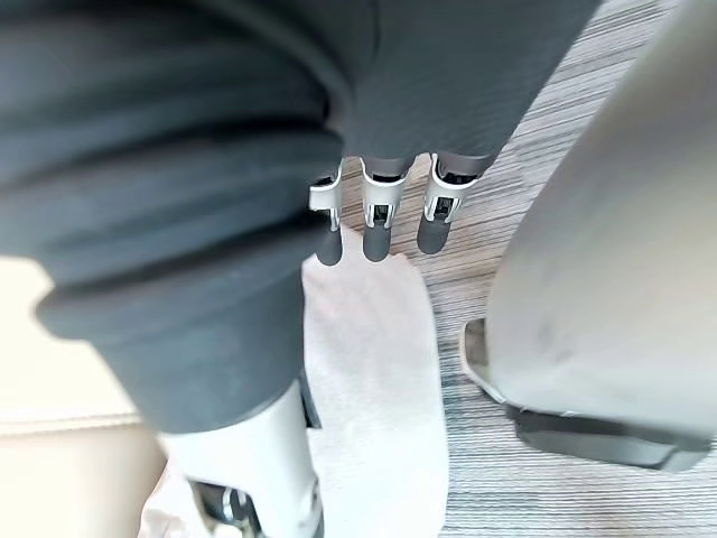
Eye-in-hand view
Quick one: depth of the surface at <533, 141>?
Seen from the camera, the surface at <533, 141> lies at a depth of 0.52 m.
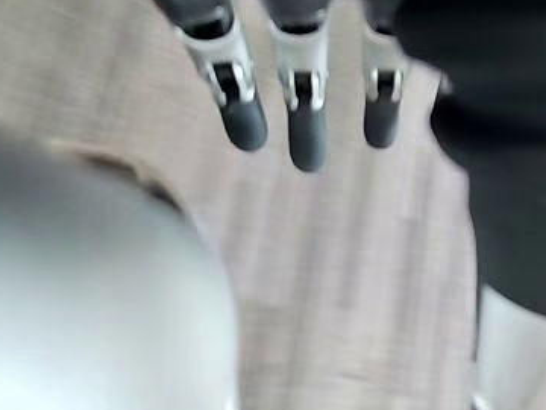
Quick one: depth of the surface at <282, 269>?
Seen from the camera, the surface at <282, 269> lies at a depth of 0.69 m.
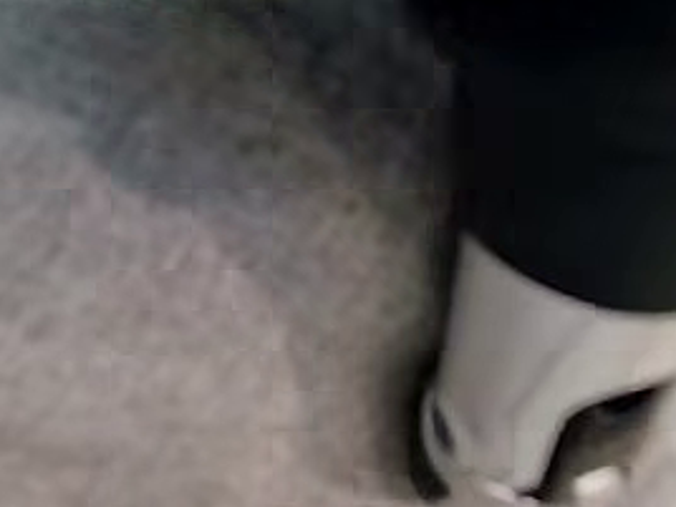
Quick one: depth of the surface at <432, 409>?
Seen from the camera, the surface at <432, 409> lies at a depth of 0.10 m.
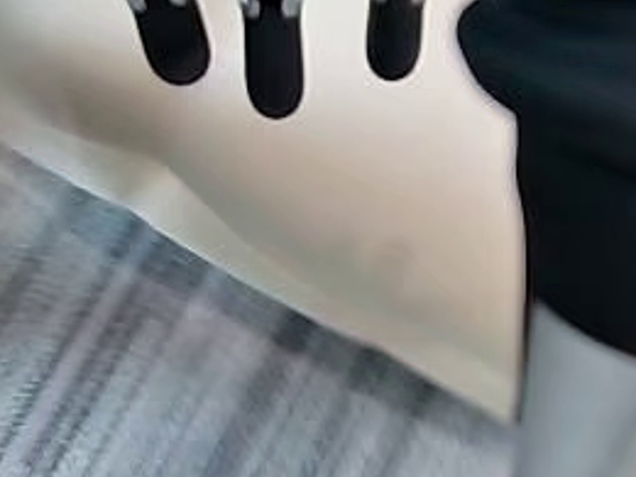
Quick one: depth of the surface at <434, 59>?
Seen from the camera, the surface at <434, 59> lies at a depth of 0.23 m.
